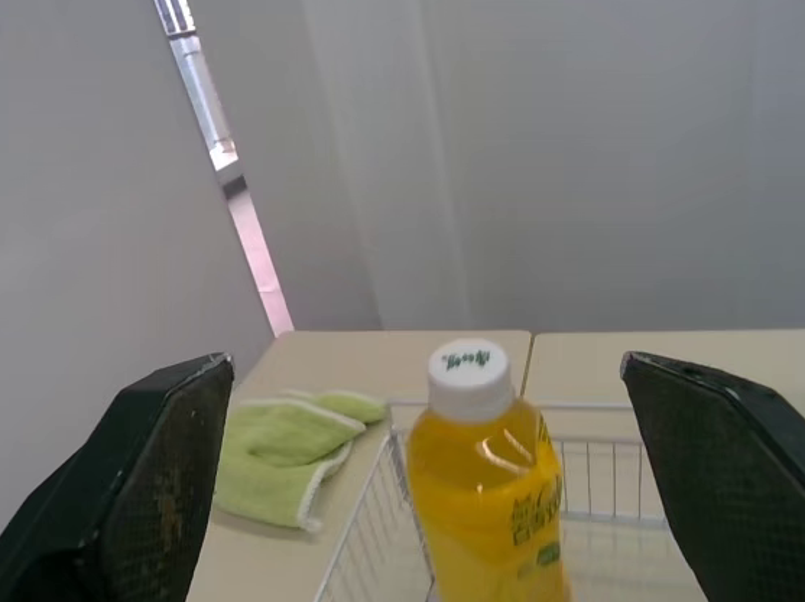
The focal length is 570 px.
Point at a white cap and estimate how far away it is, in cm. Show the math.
Position in the image: (470, 368)
Endpoints: (469, 339), (473, 421)
Size in pixels = sqrt((473 - 469)^2 + (421 - 339)^2) = 82 px
Real size ≈ 3.1 cm
Distance from the camera = focal length * real size / size in pixels = 570 * 3.1 / 82 = 21.5 cm
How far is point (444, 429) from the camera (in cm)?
20.9
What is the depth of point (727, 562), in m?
0.071
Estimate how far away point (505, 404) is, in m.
0.204
